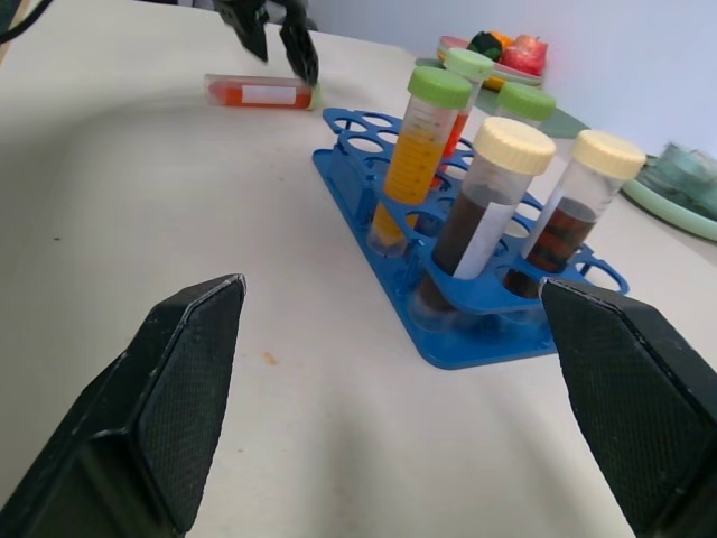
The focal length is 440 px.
Seen from the camera, point (253,229) lies at a depth of twenty-nine centimetres.
Out of point (365,240) and point (446,317), the one further from the camera is point (365,240).
Point (282,210) has a depth from the camera of thirty-two centimetres.
